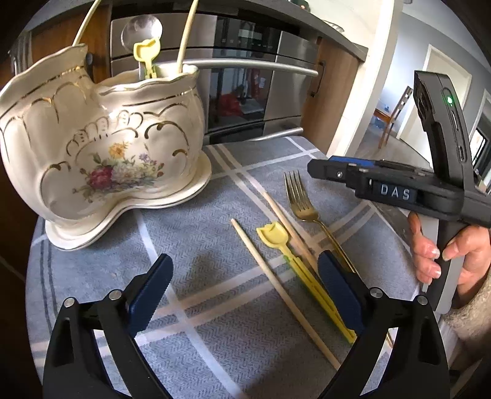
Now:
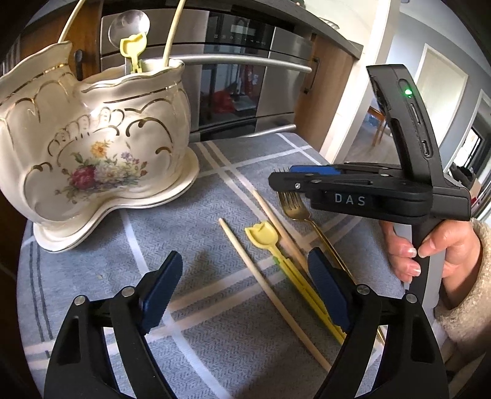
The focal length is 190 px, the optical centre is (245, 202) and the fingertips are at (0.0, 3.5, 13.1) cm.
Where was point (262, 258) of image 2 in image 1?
[272, 257]
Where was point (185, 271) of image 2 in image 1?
[199, 269]
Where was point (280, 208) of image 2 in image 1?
[290, 210]
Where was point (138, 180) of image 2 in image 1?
[154, 181]
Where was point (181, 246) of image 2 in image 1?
[195, 245]
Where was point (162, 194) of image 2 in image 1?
[176, 195]
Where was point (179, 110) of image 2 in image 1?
[194, 114]
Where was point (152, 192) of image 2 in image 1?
[167, 193]
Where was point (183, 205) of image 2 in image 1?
[196, 205]
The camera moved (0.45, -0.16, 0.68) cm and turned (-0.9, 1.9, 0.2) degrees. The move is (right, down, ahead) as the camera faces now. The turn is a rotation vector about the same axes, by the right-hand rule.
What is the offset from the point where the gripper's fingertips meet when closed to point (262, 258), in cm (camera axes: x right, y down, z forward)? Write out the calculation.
In image 1: (272, 257)
Lens distortion: small
Corrected for the turn = (272, 257) rotated by (0.9, -1.9, -0.2) degrees = (266, 253)
Parallax in y = 253 - 258 = -5 px, too small to triangulate
Estimated depth ≈ 14.7 cm
Right of the camera = (x - centre x) · depth / focal length = (262 - 245) · 14.7 / 190 = 1.3 cm
Down from the camera = (y - centre y) · depth / focal length = (258 - 202) · 14.7 / 190 = 4.3 cm
From the fingertips = (right, down, depth) - fingertips = (1.3, 4.3, 14.7) - (0.0, 3.5, 13.1) = (1.3, 0.8, 1.6) cm
Would closing now pinch that exact spot? maybe
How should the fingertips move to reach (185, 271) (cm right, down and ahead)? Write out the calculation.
In image 1: (199, 269)
Lens distortion: small
Corrected for the turn = (199, 269) rotated by (0.9, -1.9, -0.2) degrees = (193, 266)
Parallax in x = 193 - 185 = 8 px, too small to triangulate
Estimated depth ≈ 12.9 cm
Right of the camera ≈ -4.4 cm
Down from the camera ≈ 5.1 cm
From the fingertips = (right, down, depth) - fingertips = (-4.4, 5.1, 12.9) - (0.0, 3.5, 13.1) = (-4.4, 1.6, -0.2) cm
Would closing now pinch that exact spot? maybe
